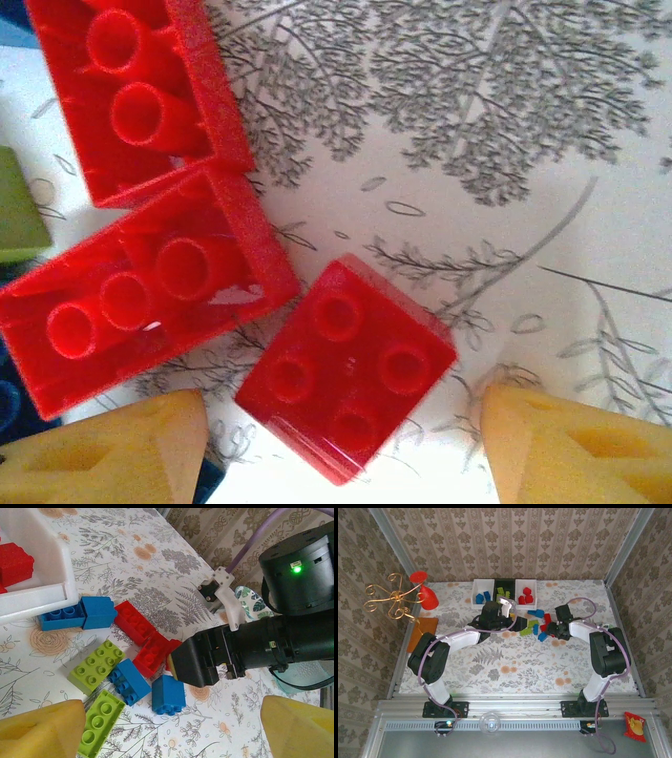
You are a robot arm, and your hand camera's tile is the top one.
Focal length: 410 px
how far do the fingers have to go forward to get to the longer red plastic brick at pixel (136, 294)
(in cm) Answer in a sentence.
For the fingertips to be even with the longer red plastic brick at pixel (136, 294), the arm must advance 0.9 centimetres.

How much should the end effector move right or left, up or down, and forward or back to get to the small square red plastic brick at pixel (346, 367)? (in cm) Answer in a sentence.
For the jaws to reach the small square red plastic brick at pixel (346, 367), they need to travel 0.0 centimetres right, 1.6 centimetres up and 0.5 centimetres back.

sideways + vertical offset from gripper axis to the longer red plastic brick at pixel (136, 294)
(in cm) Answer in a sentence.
To face the longer red plastic brick at pixel (136, 294) head-on, the hand should translate 4.6 centimetres left and 2.5 centimetres up.

